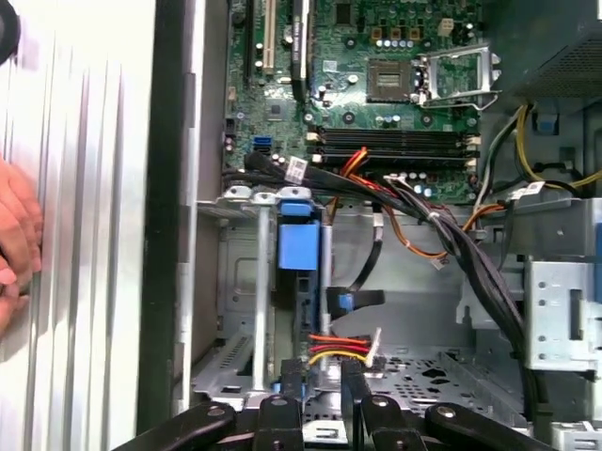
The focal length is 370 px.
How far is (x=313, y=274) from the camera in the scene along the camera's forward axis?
0.222m

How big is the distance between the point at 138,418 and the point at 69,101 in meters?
0.338

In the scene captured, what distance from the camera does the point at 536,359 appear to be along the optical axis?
20.8cm

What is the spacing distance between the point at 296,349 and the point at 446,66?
30.4 cm

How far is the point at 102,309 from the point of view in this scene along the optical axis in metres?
0.378

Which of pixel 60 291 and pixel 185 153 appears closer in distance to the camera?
pixel 185 153

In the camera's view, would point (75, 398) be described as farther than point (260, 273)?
Yes

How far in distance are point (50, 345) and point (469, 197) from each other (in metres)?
0.444

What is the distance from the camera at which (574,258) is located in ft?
0.723

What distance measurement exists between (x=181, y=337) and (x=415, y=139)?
0.270m

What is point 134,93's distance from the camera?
0.384 meters

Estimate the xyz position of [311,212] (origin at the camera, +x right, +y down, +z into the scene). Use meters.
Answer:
(0.008, -0.010, 0.225)

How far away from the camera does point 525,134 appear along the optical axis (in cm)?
36.6

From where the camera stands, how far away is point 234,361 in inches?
10.95

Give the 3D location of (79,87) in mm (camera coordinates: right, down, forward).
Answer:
(-230, -148, 386)

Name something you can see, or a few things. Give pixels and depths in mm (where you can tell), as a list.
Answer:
- caddy handle (293, 246): 217 mm
- red-yellow-black disk wire (339, 349)

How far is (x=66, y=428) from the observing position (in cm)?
37.7

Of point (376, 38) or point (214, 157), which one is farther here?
point (376, 38)
